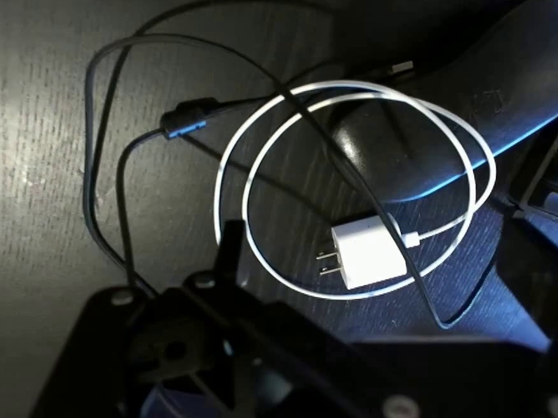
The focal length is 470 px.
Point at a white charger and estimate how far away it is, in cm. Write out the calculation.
Location: (368, 255)
Edges: (353, 222), (369, 284)
Size in the image = sqrt((369 - 353)**2 + (284 - 222)**2) = 64 px
Actual size ~ 4.4 cm
Distance = focal length * actual size / size in the image = 470 * 4.4 / 64 = 32.3 cm
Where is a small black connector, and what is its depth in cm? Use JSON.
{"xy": [185, 120], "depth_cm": 27.3}
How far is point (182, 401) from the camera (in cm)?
34.2
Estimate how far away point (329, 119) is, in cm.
29.7
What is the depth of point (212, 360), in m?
0.117
